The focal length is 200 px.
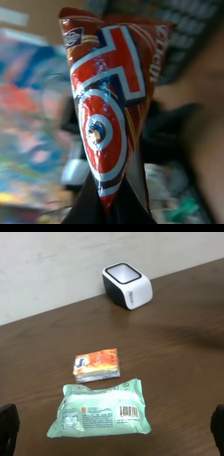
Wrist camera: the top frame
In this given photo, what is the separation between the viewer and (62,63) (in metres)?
0.922

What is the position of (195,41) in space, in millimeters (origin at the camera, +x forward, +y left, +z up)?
(475, -191, 162)

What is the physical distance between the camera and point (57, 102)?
1040mm

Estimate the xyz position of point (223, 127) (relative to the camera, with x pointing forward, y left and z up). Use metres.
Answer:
(0.390, -0.209, -0.029)

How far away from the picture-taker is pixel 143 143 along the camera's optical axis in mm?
461

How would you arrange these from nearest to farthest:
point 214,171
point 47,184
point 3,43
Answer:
1. point 214,171
2. point 3,43
3. point 47,184

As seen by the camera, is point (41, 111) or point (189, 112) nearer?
point (189, 112)

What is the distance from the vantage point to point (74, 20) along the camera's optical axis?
0.087 m

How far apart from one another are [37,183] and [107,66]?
1519 millimetres

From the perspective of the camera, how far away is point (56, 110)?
3.503 feet

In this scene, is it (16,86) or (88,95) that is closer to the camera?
(88,95)

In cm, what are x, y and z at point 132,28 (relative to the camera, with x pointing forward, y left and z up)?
(8.6, -0.8, 3.5)

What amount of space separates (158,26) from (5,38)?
2.947 feet

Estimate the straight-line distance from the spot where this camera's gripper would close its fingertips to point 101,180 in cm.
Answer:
2.9

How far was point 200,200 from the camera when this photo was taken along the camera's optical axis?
1.299ft

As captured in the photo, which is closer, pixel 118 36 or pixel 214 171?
pixel 118 36

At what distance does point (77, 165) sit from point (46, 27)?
60.6cm

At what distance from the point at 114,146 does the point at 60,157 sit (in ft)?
4.246

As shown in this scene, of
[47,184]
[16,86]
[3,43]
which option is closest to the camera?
[3,43]

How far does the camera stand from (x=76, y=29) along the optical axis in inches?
3.33

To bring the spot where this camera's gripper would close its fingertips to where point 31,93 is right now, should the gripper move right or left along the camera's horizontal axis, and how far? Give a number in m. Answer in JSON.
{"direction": "left", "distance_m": 0.396}

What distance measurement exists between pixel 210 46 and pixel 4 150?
1.177 m

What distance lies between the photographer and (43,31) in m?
0.816

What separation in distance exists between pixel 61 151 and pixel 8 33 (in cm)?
74.5

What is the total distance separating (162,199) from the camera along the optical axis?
460 millimetres

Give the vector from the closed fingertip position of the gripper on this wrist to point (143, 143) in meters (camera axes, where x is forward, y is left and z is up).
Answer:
(0.366, -0.077, -0.036)

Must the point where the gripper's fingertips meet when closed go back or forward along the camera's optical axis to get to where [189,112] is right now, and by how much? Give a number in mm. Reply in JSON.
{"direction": "forward", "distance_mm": 161}
